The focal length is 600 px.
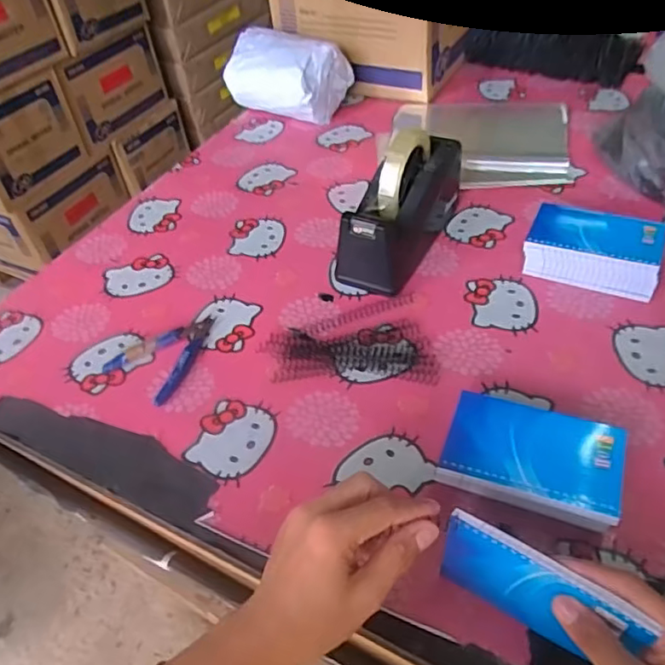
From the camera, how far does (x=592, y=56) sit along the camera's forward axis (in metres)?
1.02

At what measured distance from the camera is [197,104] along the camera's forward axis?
2.52 meters

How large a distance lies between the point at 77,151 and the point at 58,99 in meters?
0.17

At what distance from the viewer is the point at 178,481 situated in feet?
1.71

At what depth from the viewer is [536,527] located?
18.26 inches

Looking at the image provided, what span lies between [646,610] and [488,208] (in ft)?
1.76

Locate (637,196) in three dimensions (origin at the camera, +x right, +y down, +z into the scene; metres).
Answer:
(0.388, -0.173, 0.761)

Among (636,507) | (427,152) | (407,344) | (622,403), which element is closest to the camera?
(636,507)

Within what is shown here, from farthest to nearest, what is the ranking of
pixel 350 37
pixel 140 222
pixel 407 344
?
pixel 350 37 > pixel 140 222 > pixel 407 344

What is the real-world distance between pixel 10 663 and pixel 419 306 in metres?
1.29

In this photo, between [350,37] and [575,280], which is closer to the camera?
[575,280]

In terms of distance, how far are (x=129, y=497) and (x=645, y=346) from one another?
0.50m

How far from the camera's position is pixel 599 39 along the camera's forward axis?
105.9 cm

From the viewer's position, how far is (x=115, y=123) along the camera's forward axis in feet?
7.05

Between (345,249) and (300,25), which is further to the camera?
(300,25)

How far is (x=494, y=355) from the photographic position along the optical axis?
59.4cm

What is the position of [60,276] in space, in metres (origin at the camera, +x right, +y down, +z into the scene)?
(-0.347, -0.071, 0.762)

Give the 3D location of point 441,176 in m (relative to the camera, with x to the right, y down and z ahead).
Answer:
(0.127, -0.182, 0.697)

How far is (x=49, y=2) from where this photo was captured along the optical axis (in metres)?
1.81

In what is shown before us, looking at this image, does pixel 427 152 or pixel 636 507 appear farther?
pixel 427 152

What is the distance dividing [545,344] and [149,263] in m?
0.48

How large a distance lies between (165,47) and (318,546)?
7.915 ft

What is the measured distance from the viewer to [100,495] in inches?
20.74
